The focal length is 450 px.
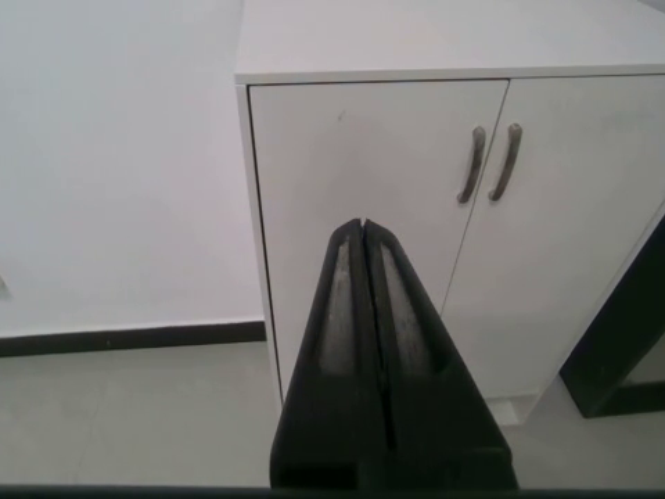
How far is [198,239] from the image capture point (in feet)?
2.858

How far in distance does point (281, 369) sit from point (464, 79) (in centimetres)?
47.7

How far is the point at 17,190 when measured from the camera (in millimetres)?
759

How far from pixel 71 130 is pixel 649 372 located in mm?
1124

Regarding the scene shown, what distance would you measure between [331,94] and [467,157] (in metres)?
0.162

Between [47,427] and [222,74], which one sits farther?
[47,427]

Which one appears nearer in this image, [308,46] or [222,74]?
[308,46]

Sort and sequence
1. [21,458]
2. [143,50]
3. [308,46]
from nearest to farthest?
[308,46] → [143,50] → [21,458]

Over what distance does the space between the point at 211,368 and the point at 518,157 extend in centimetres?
81.9

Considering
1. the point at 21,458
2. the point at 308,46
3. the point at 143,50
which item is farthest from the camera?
the point at 21,458

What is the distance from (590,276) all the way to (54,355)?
111.0 cm

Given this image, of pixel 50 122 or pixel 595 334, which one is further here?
pixel 595 334

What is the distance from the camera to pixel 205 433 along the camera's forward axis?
938mm

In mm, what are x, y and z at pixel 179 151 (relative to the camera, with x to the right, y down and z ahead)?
(-250, -160, 743)

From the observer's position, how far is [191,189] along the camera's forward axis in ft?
2.602

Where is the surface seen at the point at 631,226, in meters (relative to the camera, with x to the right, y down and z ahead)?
(0.379, -0.029, 0.580)

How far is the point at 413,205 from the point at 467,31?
18.7 centimetres

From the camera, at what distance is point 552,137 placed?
47.3cm

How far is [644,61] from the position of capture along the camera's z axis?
1.412ft

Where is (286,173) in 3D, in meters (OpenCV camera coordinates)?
(-0.047, -0.075, 0.457)

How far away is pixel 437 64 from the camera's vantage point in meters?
0.410

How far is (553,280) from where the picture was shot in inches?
25.12

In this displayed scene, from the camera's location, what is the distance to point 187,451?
2.996ft
